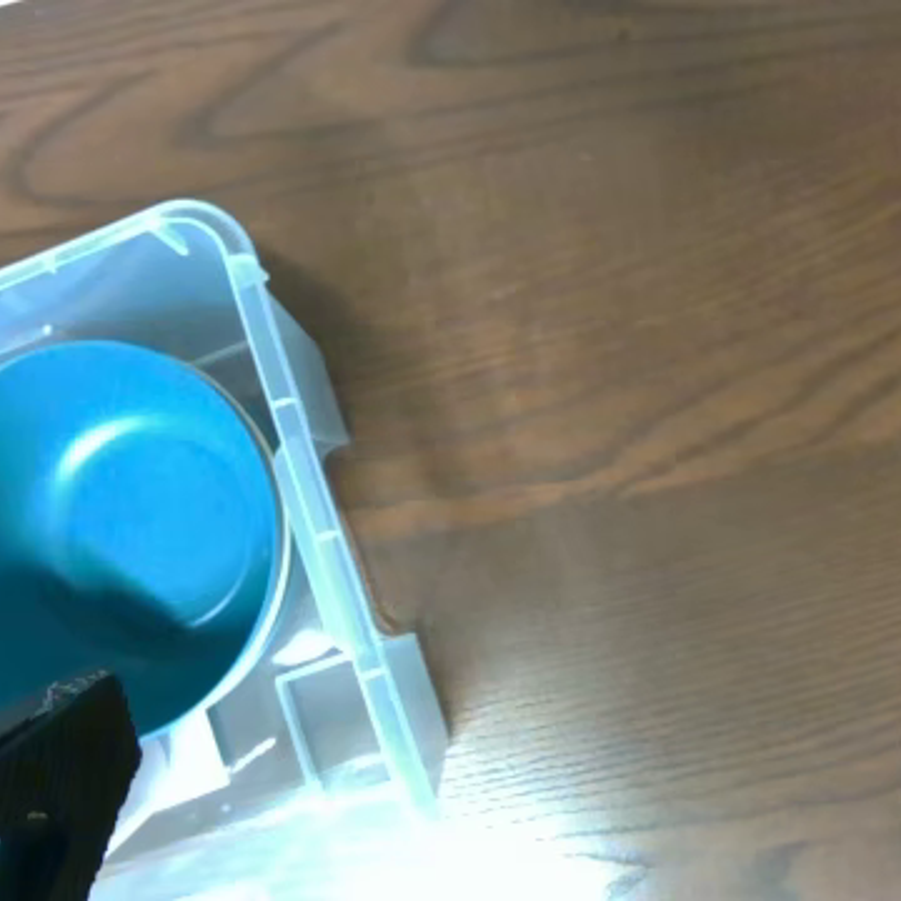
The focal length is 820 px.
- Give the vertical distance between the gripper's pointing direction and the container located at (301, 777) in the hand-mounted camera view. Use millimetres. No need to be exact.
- Moving 253 mm down aligns it.
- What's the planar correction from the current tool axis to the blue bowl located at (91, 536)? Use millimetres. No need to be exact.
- You'd move 206 mm left and 133 mm down.
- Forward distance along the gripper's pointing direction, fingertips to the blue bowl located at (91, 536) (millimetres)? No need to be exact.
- 268 mm from the fingertips.
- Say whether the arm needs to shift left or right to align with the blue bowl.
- Left, I think.
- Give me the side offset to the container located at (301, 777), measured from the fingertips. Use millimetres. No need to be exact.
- That's 107 mm left.
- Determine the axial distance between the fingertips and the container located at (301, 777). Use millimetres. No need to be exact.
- About 233 mm, forward only.
